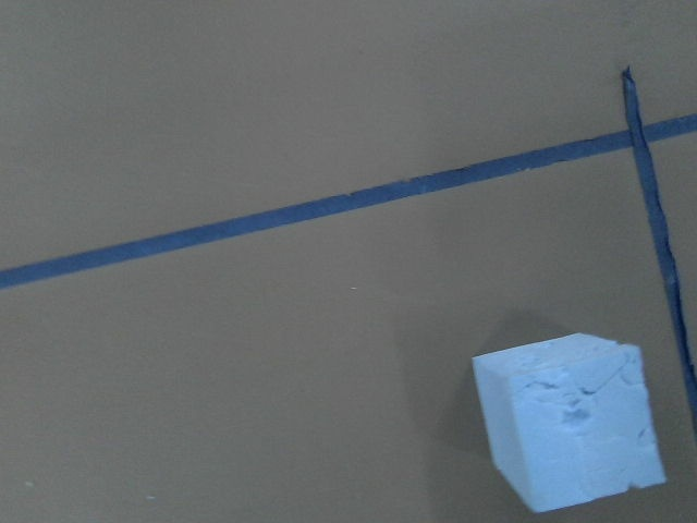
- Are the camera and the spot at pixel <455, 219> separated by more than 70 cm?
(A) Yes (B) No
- (B) No
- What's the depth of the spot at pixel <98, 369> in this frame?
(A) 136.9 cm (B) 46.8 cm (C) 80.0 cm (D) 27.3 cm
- (D) 27.3 cm
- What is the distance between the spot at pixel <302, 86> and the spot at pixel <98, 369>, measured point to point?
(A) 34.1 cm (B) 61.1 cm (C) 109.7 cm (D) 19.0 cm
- (D) 19.0 cm
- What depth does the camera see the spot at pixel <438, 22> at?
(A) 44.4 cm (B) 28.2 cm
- (B) 28.2 cm
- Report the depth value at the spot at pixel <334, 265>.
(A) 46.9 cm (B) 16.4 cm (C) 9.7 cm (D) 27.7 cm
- (D) 27.7 cm
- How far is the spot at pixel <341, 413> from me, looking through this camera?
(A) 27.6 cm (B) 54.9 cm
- (A) 27.6 cm
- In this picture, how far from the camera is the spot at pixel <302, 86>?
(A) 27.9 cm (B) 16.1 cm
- (A) 27.9 cm
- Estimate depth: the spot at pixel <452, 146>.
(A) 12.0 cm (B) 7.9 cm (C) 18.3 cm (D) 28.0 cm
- (D) 28.0 cm
